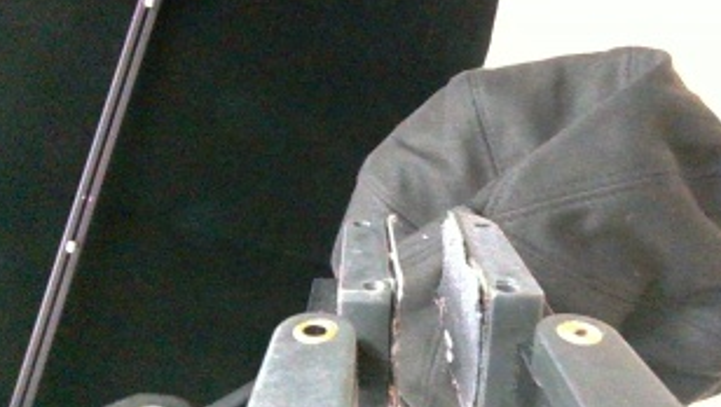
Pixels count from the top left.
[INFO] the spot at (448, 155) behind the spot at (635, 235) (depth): 6.0cm
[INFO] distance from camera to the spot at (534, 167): 23.0cm
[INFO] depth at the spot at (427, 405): 27.1cm
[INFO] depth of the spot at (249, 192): 114.3cm
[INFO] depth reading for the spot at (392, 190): 29.8cm
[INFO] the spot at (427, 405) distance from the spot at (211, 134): 93.1cm
